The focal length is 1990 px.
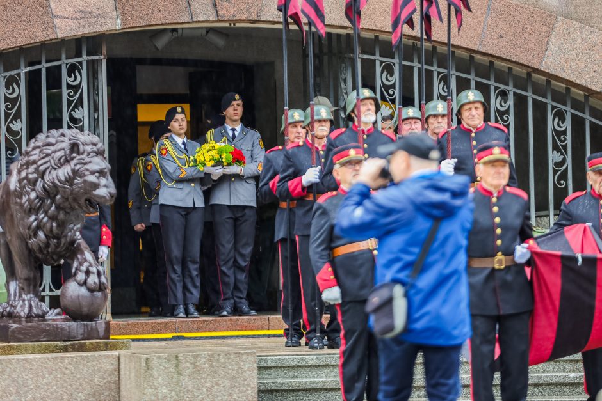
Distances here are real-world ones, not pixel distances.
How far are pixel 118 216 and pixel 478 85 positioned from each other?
483 cm

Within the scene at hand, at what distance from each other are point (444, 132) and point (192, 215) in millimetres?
4532

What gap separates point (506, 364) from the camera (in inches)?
469

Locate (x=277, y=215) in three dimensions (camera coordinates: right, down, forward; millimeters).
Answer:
(-199, 131, 16906)

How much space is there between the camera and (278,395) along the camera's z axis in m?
13.4

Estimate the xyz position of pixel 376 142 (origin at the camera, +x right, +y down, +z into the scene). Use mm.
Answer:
(585, -449, 15296)

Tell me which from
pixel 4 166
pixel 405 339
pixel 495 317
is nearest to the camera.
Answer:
pixel 405 339

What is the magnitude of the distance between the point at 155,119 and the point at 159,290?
4.50m

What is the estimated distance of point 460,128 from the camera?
53.0 ft

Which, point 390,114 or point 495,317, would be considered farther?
point 390,114

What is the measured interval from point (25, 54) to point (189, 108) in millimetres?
5397

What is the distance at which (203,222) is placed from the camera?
66.2ft

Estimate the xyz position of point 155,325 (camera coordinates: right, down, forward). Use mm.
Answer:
(-1402, 1207, 19198)

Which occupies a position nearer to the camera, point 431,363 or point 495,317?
point 431,363

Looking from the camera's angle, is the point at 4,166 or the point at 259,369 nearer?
the point at 259,369

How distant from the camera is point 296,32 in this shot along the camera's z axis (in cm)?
2284

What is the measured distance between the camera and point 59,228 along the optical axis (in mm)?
12738

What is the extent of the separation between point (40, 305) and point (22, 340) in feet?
1.69

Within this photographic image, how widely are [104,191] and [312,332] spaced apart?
10.0 ft

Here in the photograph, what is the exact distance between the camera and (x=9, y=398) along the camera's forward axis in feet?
39.9

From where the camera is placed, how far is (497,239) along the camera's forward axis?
12.1m

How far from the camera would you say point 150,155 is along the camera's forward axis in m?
20.9

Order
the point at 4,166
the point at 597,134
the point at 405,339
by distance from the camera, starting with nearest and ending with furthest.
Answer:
the point at 405,339, the point at 4,166, the point at 597,134
